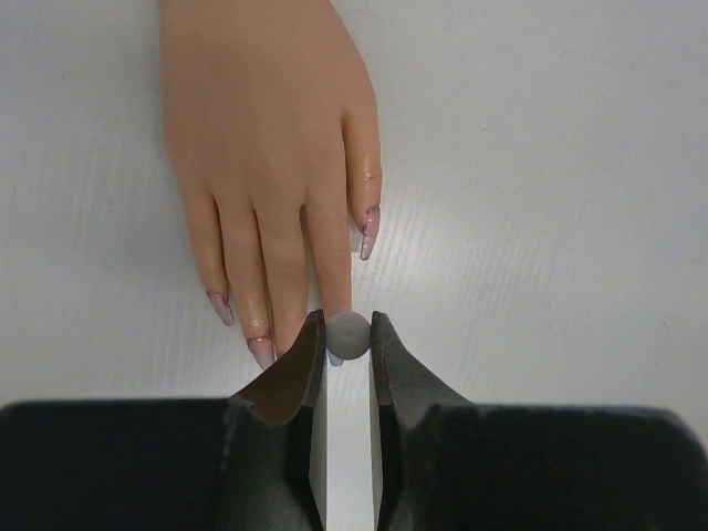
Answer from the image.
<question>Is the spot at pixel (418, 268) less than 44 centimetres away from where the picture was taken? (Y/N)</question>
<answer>Y</answer>
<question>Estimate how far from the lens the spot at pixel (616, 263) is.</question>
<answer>25.0 centimetres</answer>
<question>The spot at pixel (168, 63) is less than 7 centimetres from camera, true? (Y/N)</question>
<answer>N</answer>
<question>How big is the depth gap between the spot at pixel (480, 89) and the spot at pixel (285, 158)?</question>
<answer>4.8 centimetres</answer>
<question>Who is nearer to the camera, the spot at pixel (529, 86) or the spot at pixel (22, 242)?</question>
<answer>The spot at pixel (22, 242)</answer>
